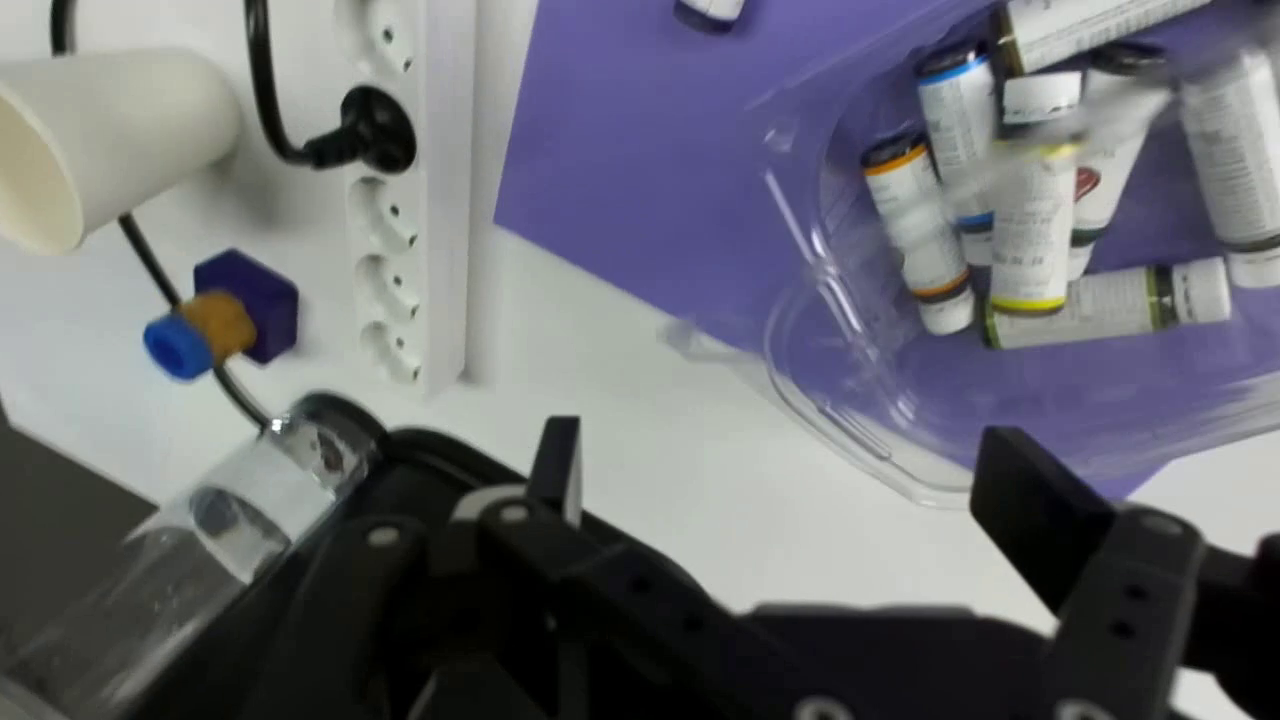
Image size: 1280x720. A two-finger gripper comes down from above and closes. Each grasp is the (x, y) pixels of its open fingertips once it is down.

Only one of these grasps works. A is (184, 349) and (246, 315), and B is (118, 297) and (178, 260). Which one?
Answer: A

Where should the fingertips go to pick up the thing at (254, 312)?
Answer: [[174, 294], [244, 364]]

